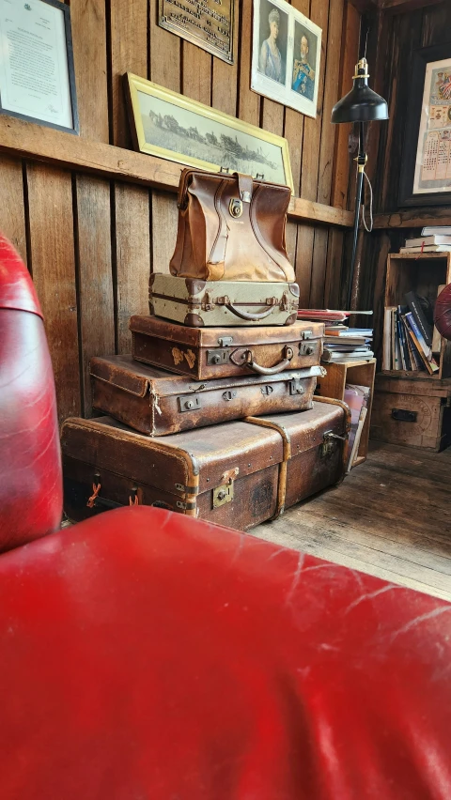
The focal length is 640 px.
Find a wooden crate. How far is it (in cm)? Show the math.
Pixel: (338, 391)
Edges: (343, 361), (365, 459)
Apparent span = √((365 − 343)² + (459 − 361)²) = 100 px
Actual span ≈ 38.9 cm
Distance = focal length × actual span / apparent span = 640 × 38.9 / 100 = 249.0 cm
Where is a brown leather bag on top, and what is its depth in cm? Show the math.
Pixel: (231, 228)
Edges: (178, 199), (293, 269)
Apparent span = √((293 − 178)² + (269 − 199)²) = 135 px
Actual span ≈ 40.3 cm
Distance = focal length × actual span / apparent span = 640 × 40.3 / 135 = 191.1 cm
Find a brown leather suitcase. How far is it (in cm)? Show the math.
Pixel: (192, 397)
Edges: (92, 395), (312, 395)
Apparent span = 312 − 92 = 220 px
Actual span ≈ 63.4 cm
Distance = focal length × actual span / apparent span = 640 × 63.4 / 220 = 184.4 cm
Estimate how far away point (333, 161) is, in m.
3.05
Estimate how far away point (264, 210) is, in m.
2.02
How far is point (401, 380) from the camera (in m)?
2.87
